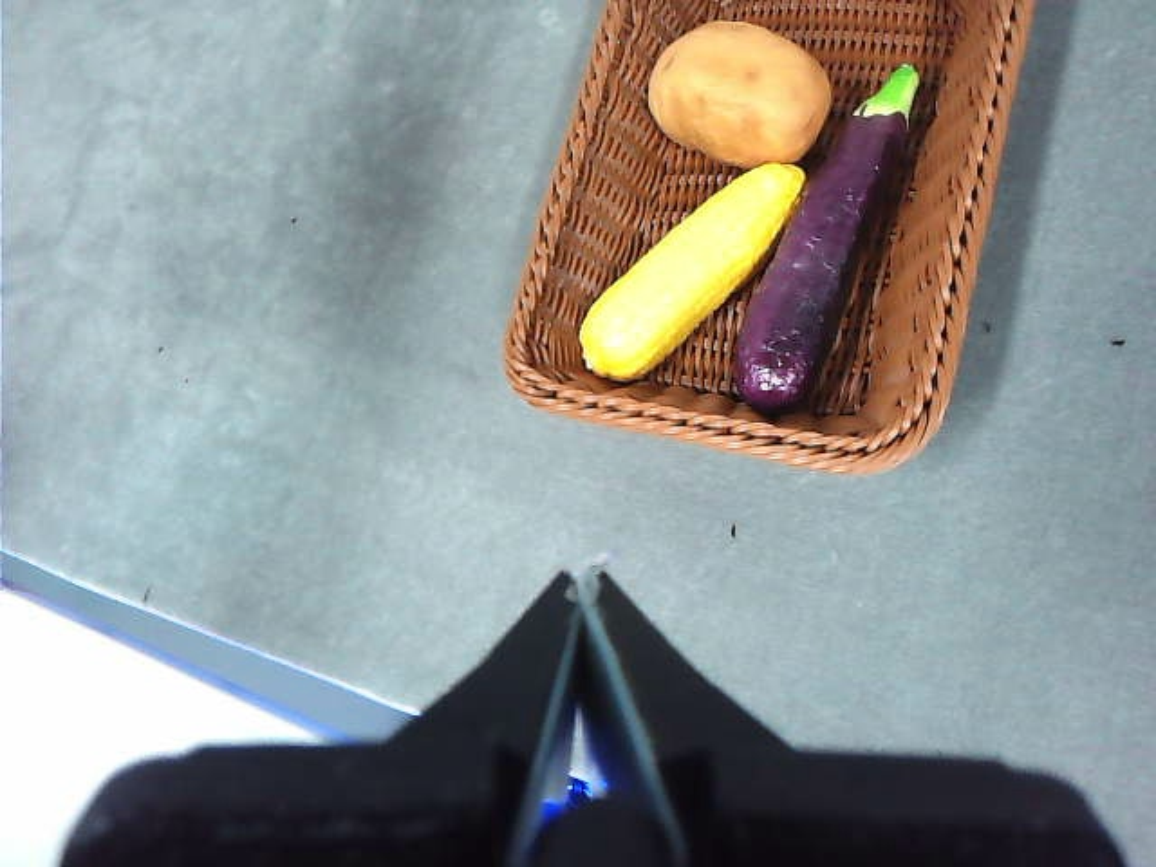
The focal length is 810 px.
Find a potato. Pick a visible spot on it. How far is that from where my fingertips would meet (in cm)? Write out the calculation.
Where the fingertips would meet: at (599, 626), depth ≈ 12.3 cm
Potato: at (741, 91), depth ≈ 36.7 cm
Ahead = object depth - fingertip depth = 36.7 - 12.3 = 24.4 cm
Right of the fingertips ≈ 6.6 cm
Down from the fingertips ≈ -18.2 cm
Total distance = √(ahead² + right² + down²) = √(24.4² + 6.6² + (-18.2)²) = 31.1 cm
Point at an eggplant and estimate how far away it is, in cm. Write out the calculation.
Pixel: (828, 235)
Edges: (757, 409), (883, 84)
Size in the image = √((883 - 757)² + (409 - 84)²) = 349 px
Real size ≈ 16.3 cm
Distance = focal length × real size / size in the image = 810 × 16.3 / 349 = 37.8 cm
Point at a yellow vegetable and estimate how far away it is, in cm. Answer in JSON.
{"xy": [689, 273], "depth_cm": 37.0}
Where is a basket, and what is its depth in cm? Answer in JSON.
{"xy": [559, 362], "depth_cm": 39.0}
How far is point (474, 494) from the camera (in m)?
0.433
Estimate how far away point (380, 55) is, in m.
0.532
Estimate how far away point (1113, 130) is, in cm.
38.1
